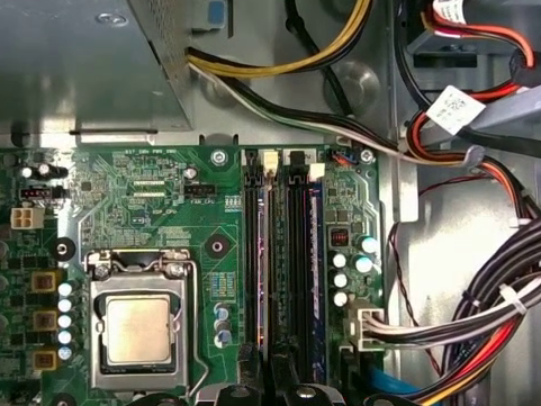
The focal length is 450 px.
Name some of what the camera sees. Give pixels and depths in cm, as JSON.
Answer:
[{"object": "motherboard", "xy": [161, 216], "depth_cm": 21.4}]

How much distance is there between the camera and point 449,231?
0.245m

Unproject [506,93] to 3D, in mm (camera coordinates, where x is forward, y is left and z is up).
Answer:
(164, -84, 39)

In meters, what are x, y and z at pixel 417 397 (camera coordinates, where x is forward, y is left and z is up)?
(0.176, -0.056, -0.074)

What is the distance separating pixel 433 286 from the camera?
24.3cm

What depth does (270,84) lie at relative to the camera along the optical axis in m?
0.230

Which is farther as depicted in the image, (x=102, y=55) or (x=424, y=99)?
(x=424, y=99)

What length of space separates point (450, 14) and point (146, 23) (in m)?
0.124

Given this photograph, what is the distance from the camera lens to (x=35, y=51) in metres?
0.104

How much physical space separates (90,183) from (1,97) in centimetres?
7.0

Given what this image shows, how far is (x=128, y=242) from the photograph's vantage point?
212 millimetres

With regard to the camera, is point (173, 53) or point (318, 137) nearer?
point (173, 53)

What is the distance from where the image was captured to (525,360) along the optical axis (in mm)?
249

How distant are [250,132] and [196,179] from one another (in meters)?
0.038

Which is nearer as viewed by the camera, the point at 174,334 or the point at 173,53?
the point at 173,53

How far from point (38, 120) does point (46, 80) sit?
6.9cm

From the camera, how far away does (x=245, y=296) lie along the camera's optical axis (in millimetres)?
215

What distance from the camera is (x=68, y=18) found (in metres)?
0.086
